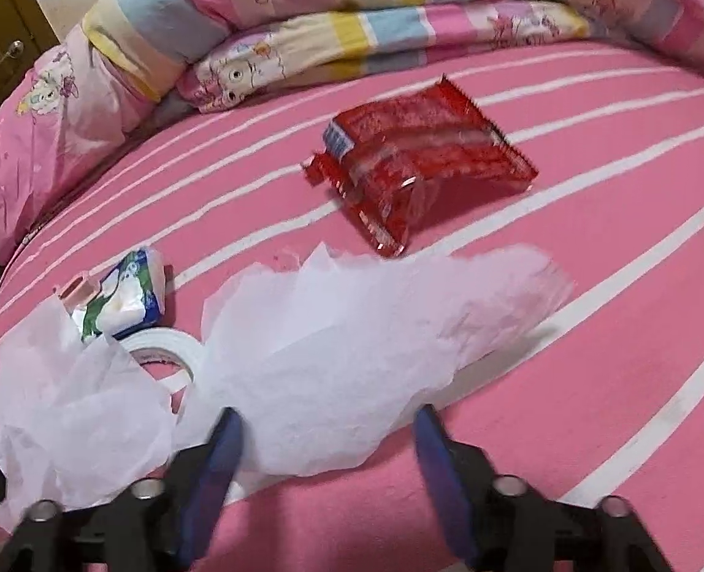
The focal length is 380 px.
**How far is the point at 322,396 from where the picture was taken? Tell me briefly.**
It's about 12.2 centimeters away.

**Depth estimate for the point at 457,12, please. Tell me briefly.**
Somewhere near 34.5 centimeters.

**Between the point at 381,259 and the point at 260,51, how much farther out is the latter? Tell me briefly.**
That's about 15.7 centimeters.

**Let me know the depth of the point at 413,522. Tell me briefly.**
It's about 10.7 centimeters away.

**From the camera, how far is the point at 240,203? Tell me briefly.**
The depth is 25.4 centimeters.

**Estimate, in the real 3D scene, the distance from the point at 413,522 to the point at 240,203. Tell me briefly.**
It's about 22.4 centimeters.

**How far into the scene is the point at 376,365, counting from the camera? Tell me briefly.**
I'd say 12.4 centimeters.

